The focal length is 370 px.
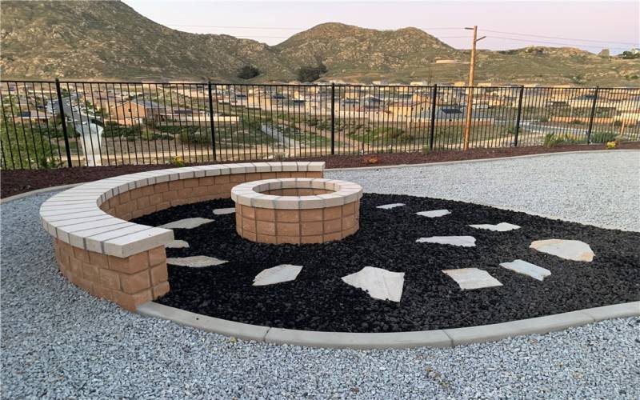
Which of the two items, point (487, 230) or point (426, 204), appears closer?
point (487, 230)

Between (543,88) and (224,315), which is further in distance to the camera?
(543,88)

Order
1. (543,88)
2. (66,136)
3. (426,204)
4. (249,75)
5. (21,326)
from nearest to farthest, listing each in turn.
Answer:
(21,326)
(426,204)
(66,136)
(543,88)
(249,75)

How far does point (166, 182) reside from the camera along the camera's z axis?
16.9 feet

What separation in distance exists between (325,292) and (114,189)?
2953 millimetres

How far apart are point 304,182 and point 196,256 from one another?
63.8 inches

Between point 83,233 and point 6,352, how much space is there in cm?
86

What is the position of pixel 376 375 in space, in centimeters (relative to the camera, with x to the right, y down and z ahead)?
(31, 96, 203)

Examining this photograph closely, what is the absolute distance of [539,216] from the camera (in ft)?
16.5

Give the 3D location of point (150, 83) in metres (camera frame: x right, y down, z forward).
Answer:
(-3.85, -2.64, 8.42)

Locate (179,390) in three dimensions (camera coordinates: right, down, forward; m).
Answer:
(-0.72, 0.97, 1.90)

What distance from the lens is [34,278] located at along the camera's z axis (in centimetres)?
324

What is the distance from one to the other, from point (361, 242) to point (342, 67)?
64.7 m

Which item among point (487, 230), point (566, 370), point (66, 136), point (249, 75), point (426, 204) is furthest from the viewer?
point (249, 75)

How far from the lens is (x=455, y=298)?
9.39 ft

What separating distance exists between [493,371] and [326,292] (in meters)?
1.28

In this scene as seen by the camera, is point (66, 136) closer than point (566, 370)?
No

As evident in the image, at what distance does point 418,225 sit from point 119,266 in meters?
3.30

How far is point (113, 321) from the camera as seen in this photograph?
99.0 inches

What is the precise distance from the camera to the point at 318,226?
3869 millimetres

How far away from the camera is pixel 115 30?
50781mm

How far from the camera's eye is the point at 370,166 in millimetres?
8531

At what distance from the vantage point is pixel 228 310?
266cm
